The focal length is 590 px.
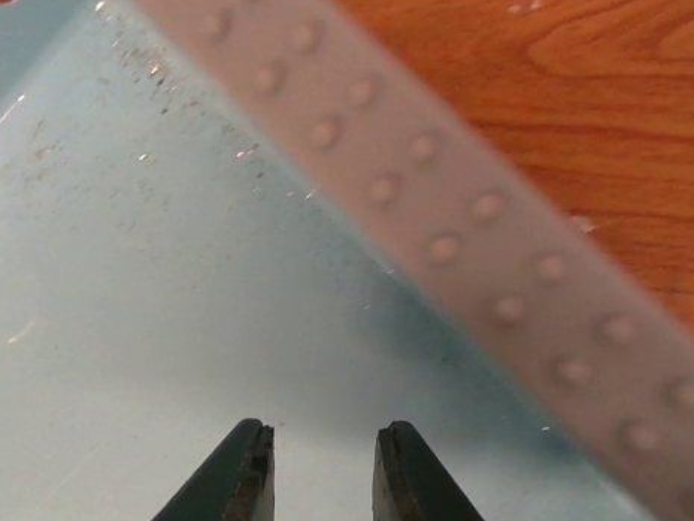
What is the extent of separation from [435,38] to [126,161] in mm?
77

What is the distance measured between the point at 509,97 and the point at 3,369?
0.447ft

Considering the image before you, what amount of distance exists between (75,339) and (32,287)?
17 mm

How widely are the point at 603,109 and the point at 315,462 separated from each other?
0.10m

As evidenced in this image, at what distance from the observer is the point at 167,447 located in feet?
0.45

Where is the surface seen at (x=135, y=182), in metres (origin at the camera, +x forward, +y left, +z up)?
(0.136, 0.050, 0.018)

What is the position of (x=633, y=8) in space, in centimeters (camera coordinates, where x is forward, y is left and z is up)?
(12.2, -6.0, 5.2)

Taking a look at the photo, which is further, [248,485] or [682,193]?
[682,193]

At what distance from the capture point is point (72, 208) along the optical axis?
0.14m

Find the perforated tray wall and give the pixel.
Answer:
(442, 220)

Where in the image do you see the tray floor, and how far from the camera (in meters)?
[144, 339], 0.137 meters

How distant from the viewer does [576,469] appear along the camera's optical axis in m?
0.12

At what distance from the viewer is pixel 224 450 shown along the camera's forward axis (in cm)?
7.9

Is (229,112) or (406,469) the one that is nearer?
(406,469)

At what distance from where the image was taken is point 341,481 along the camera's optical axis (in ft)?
0.43

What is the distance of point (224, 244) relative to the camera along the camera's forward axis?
13.4 cm

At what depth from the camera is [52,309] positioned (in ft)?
0.46

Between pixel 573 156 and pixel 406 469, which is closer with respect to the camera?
pixel 406 469

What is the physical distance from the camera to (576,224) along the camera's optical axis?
12.4cm
